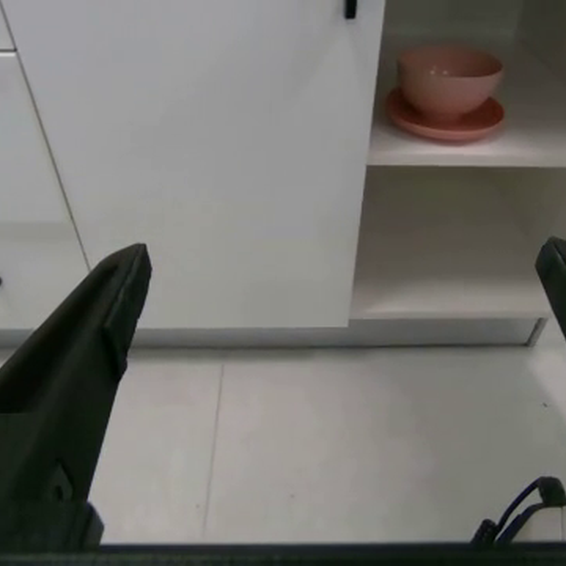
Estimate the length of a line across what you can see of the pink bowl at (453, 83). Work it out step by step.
Physical size ≈ 13.1 cm
Edge pixels: (400, 83), (499, 83)
Size in the image = 499 − 400 = 99 px
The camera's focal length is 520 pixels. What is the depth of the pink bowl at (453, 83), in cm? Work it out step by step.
Distance from the camera = focal length × physical size ÷ size in the image = 520 × 13.1 ÷ 99 = 68.8 cm
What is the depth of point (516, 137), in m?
0.712
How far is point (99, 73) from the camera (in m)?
0.562
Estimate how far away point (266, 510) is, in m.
0.730
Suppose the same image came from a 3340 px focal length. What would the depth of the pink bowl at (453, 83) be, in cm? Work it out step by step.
Distance from the camera = focal length × physical size ÷ size in the image = 3340 × 13.1 ÷ 99 = 442.0 cm
